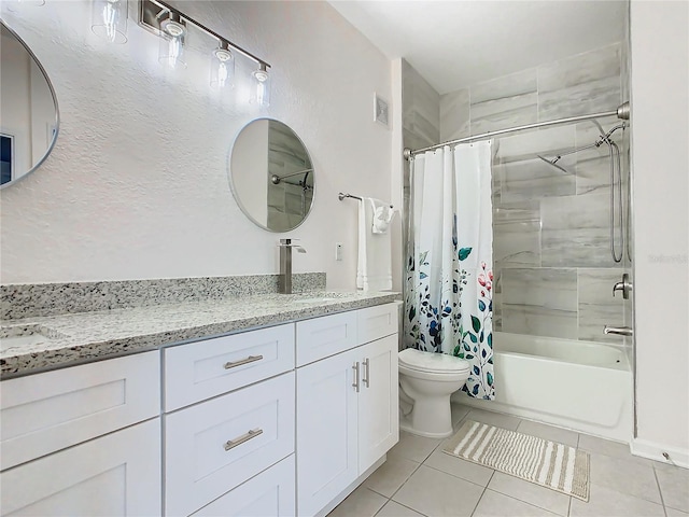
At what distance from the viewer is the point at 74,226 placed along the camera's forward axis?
3.65 feet

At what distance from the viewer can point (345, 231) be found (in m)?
2.22

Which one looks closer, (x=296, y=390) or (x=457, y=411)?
(x=296, y=390)

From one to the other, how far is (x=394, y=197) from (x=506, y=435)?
1.73 m

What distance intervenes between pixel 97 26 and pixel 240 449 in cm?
141

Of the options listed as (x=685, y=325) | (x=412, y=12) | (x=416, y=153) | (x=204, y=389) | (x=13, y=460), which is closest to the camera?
(x=13, y=460)

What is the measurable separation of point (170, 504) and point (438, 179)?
2.33 metres

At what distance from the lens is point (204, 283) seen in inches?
56.8

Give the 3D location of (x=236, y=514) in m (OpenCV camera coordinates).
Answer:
(-0.31, 0.73, 1.01)

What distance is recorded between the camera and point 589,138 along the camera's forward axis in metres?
2.72

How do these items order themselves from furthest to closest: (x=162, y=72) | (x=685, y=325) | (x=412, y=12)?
1. (x=412, y=12)
2. (x=685, y=325)
3. (x=162, y=72)

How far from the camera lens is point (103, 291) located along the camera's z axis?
3.80 feet

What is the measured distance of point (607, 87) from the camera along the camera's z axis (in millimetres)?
2658

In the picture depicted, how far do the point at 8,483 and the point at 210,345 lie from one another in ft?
1.41

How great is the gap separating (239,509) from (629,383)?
7.03 feet

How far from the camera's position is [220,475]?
969 millimetres

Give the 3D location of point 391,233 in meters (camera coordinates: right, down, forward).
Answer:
(0.35, -0.19, 2.63)

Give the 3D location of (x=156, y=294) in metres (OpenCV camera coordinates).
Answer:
(-0.68, 0.13, 1.29)

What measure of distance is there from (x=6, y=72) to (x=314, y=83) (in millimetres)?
1375

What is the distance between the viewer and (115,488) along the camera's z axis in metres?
0.76

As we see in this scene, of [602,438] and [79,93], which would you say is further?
[602,438]

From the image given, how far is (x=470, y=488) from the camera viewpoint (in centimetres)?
164

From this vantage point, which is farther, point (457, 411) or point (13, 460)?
point (457, 411)
